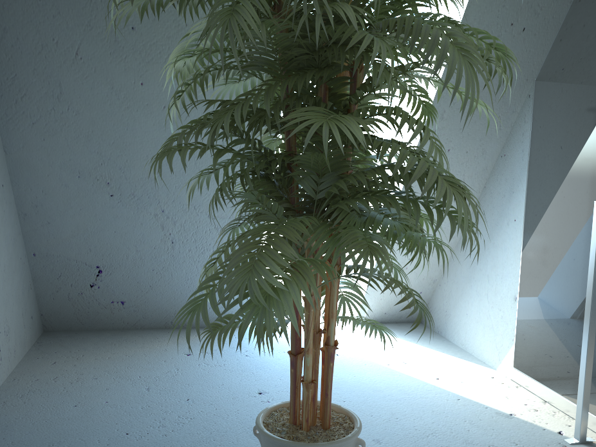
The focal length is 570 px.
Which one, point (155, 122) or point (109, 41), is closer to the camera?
point (109, 41)

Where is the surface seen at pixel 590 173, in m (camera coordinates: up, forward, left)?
(0.19, 2.15, -1.11)

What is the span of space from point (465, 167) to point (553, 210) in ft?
1.79

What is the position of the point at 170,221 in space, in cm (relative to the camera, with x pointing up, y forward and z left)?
(1, 275, 61)

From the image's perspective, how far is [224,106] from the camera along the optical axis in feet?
4.27

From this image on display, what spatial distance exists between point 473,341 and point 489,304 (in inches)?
10.2

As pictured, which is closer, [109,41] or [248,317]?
[248,317]

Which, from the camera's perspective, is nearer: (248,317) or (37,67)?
(248,317)

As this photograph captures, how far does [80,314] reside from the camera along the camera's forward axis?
3.10m

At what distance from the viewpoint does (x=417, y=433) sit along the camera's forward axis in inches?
80.7

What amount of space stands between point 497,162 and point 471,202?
1844 millimetres

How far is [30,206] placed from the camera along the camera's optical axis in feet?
8.43

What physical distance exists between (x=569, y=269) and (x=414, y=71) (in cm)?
135

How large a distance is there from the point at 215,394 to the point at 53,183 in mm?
1147

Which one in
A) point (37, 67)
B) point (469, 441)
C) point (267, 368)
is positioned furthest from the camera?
point (267, 368)

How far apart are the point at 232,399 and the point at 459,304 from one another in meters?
1.44

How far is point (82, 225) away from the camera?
8.81 ft

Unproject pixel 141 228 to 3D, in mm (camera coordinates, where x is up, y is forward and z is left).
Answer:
(-23, 2751, 751)

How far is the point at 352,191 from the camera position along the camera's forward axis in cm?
124

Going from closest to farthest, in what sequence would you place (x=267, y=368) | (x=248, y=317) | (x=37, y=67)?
1. (x=248, y=317)
2. (x=37, y=67)
3. (x=267, y=368)

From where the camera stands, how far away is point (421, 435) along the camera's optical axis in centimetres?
204

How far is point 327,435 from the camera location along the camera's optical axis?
1.48 metres

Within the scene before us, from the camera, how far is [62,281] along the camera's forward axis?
2.91m
